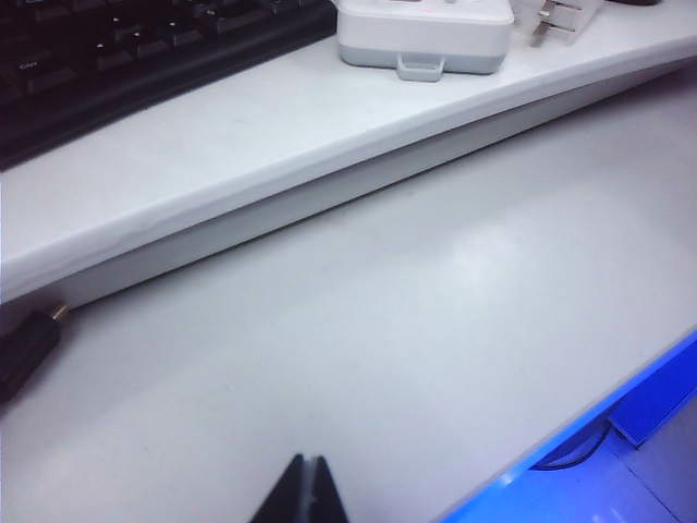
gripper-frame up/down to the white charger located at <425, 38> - 57 mm up
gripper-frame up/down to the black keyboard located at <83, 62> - 50 mm up
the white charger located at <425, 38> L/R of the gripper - right
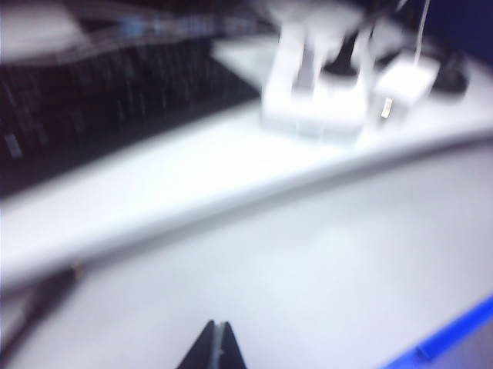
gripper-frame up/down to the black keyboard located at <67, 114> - 2 mm up
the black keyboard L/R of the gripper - left
